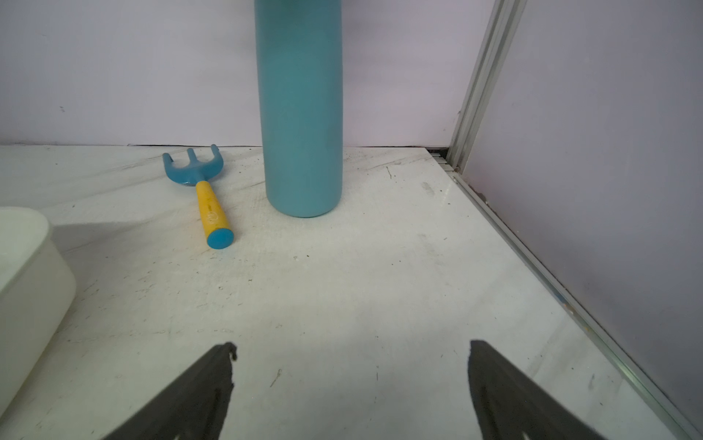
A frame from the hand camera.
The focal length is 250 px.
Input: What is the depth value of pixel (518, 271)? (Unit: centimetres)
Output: 27.1
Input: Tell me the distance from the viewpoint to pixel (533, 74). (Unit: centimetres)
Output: 34.9
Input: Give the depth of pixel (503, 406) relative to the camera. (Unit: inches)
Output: 3.0
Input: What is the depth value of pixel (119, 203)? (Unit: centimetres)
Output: 29.8
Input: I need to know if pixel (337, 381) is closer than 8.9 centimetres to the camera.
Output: no
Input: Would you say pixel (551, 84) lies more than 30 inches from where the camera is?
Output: no
